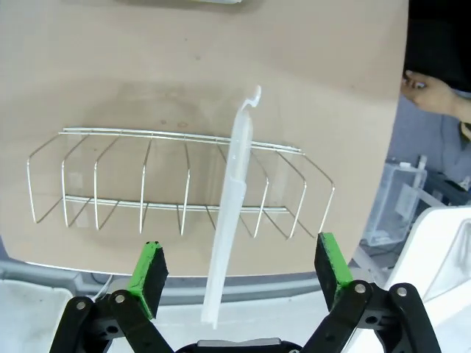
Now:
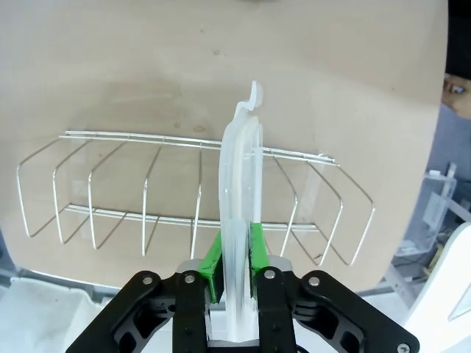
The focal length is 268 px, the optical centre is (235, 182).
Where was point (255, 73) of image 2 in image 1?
[232, 75]
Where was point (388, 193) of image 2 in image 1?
[351, 179]
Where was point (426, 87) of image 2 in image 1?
[384, 85]
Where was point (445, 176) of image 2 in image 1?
[416, 168]
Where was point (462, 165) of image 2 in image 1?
[432, 157]
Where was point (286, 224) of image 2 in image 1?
[259, 207]
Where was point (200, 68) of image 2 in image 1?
[184, 72]
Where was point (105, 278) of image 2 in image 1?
[99, 263]
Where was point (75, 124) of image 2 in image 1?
[73, 122]
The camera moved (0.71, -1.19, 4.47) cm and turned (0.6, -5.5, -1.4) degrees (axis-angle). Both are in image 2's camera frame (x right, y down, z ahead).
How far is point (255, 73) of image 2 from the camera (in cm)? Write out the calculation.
In image 1: (232, 75)
Lens distortion: too large to triangulate
Depth: about 24.9 cm
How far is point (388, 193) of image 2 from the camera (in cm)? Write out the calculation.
In image 1: (351, 179)
Lens distortion: too large to triangulate
Depth: about 32.1 cm
